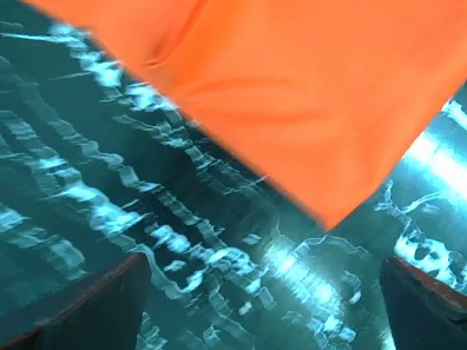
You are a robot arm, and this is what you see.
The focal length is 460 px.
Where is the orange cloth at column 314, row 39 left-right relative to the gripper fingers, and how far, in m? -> right: 0.03 m
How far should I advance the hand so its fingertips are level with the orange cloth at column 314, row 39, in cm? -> 22 cm
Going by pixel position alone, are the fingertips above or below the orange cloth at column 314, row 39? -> below
